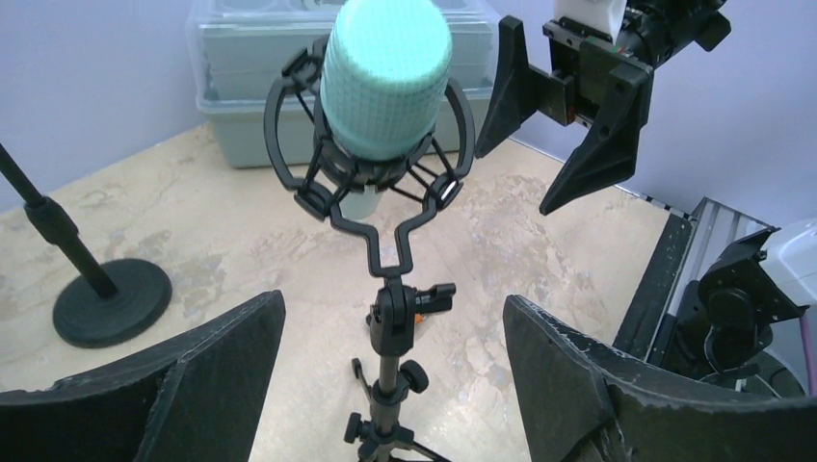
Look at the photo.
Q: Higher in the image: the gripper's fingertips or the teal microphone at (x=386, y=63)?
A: the teal microphone at (x=386, y=63)
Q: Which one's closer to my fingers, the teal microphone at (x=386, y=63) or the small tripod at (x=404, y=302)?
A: the small tripod
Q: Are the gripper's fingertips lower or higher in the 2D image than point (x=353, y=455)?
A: higher
